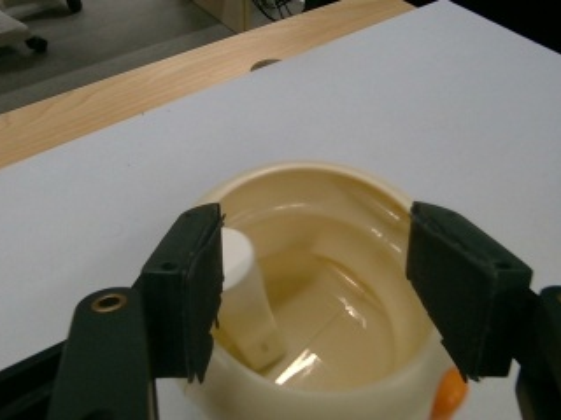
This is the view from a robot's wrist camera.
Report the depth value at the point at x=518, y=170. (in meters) 0.297 meters
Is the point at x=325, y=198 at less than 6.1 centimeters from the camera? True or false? false
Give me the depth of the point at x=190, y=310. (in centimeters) 7.1 centimeters
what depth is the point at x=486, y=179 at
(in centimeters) 28.8 centimeters
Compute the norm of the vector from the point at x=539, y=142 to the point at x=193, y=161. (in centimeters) 28.4 centimeters
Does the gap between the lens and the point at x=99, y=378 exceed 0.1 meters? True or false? false
